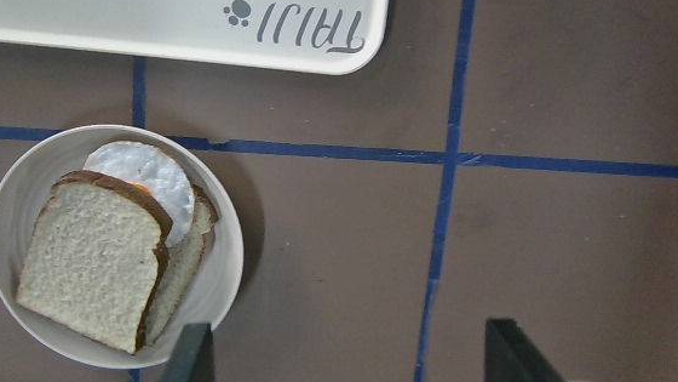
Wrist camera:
hey which is nearer the gripper tips, the bread at (97, 258) or the plate at (21, 195)? Answer in a sentence. In the comparison of the bread at (97, 258) and the plate at (21, 195), the gripper's nearest is the bread.
Measure the sideways offset of the fried egg from the jaws. (in cm) Round it. Answer in a sentence. Laterally, the fried egg lies away from the gripper tips by 13 cm left.
Going 60 cm along the direction the fingers point: short of the fried egg still? (Y/N) N
